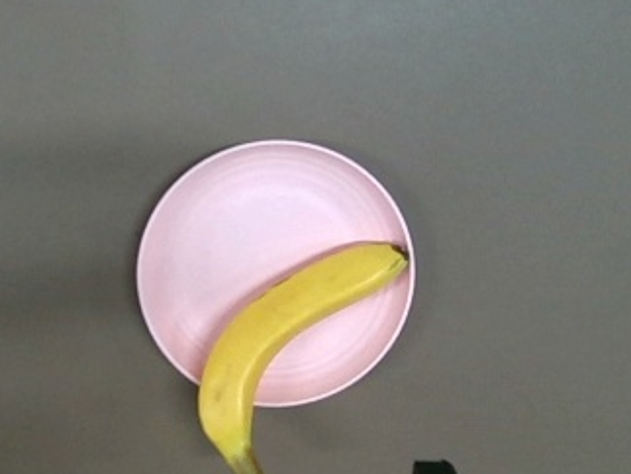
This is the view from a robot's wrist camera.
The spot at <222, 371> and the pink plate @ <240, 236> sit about 3.8 in from each other.
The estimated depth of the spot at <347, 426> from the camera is 23.6 in.
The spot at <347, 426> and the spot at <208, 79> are 11.2 in apart.
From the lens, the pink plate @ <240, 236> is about 21.3 in away.
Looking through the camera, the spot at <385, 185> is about 21.9 in away.
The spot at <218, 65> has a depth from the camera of 20.6 in.
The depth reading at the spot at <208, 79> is 20.6 in.
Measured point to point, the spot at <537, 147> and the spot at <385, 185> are 4.4 in apart.
